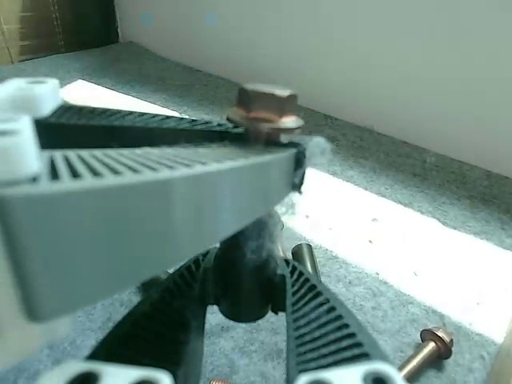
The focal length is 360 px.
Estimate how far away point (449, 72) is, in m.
0.40
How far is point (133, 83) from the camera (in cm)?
54.6
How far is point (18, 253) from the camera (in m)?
0.05
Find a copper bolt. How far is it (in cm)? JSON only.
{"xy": [436, 346], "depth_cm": 22.2}
